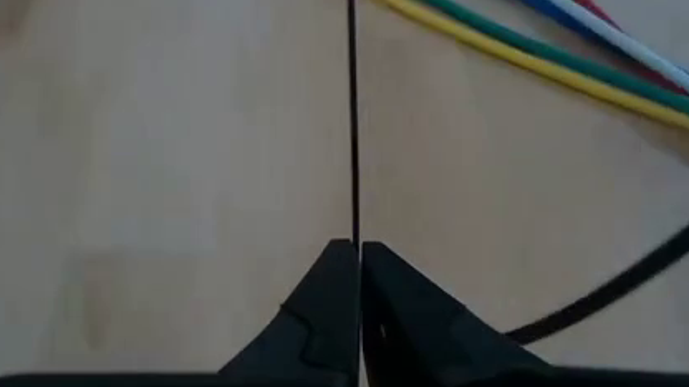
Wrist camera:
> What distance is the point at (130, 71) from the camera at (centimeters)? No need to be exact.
Approximately 19cm.
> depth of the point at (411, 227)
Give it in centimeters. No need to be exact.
Its depth is about 17cm.
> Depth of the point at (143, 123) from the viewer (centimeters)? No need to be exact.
That's 18cm.
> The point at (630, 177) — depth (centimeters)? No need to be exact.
Close to 18cm.
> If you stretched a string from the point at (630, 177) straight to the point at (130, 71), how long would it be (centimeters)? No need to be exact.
Close to 18cm.
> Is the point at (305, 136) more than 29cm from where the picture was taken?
no
